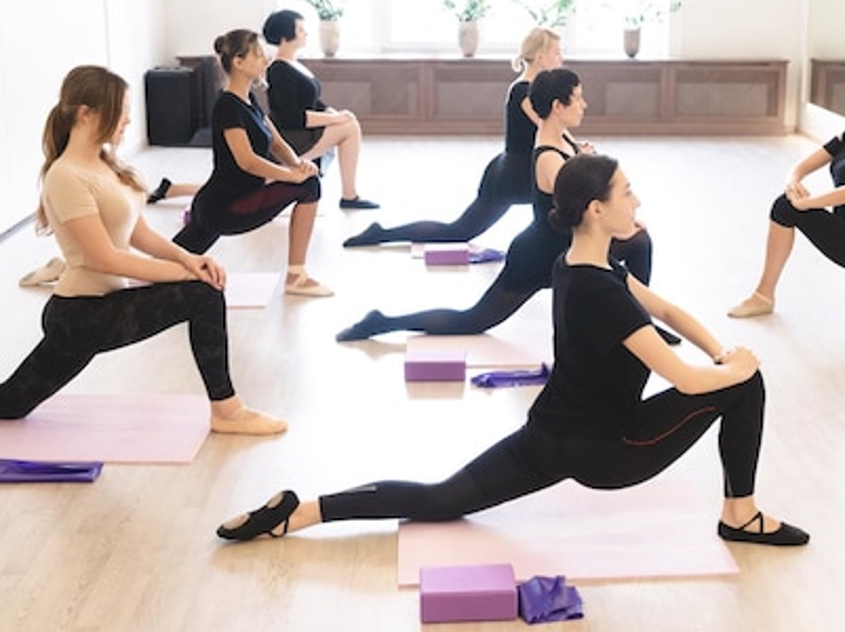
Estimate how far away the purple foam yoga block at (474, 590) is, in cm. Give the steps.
Edges: (419, 595), (517, 591)
Real span ≈ 20.7 cm
Apparent span = √((517 - 419)² + (595 - 591)²) = 98 px
Focal length ≈ 1410 px
Depth = focal length × real span / apparent span = 1410 × 20.7 / 98 = 297.8 cm
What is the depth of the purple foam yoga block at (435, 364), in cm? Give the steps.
Edges: (403, 366), (467, 366)
Real span ≈ 20.7 cm
Apparent span = 467 - 403 = 64 px
Depth = focal length × real span / apparent span = 1410 × 20.7 / 64 = 456.0 cm
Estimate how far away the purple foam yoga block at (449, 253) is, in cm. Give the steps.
Edges: (422, 255), (469, 254)
Real span ≈ 20.7 cm
Apparent span = √((469 - 422)² + (255 - 254)²) = 47 px
Depth = focal length × real span / apparent span = 1410 × 20.7 / 47 = 621.0 cm
